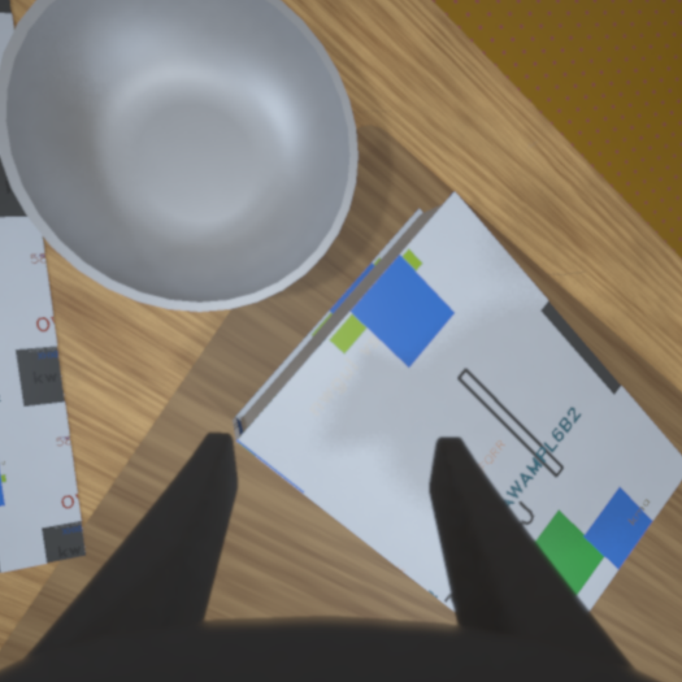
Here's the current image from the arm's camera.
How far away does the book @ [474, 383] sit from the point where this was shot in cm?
17.5cm

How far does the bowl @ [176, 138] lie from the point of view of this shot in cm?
16.3cm

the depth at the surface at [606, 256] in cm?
22.7cm

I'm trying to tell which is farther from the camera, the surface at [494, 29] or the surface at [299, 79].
the surface at [494, 29]

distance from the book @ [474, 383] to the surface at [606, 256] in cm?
11.6cm

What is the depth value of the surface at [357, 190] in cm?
18.8cm

